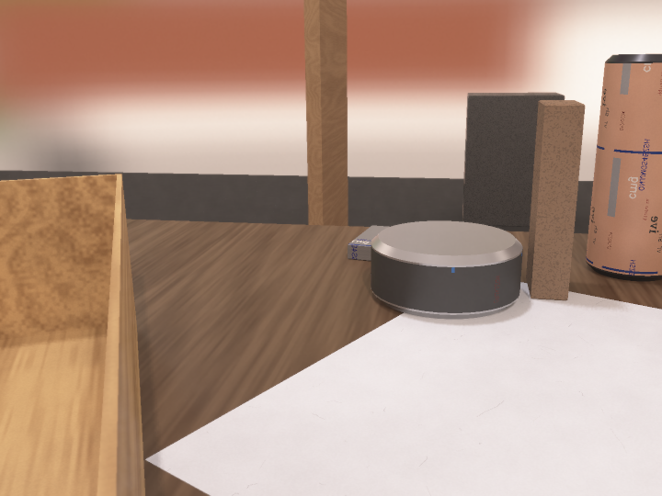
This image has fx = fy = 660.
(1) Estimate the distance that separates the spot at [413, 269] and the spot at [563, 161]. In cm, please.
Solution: around 10.0 centimeters
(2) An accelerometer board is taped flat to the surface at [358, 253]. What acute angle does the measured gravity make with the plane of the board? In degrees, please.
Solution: around 1°
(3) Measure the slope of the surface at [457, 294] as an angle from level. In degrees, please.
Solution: around 90°
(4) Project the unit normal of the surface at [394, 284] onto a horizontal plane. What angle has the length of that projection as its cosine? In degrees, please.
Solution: around 0°
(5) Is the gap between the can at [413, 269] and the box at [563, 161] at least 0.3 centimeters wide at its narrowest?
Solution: yep
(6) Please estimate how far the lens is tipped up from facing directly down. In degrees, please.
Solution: around 74°
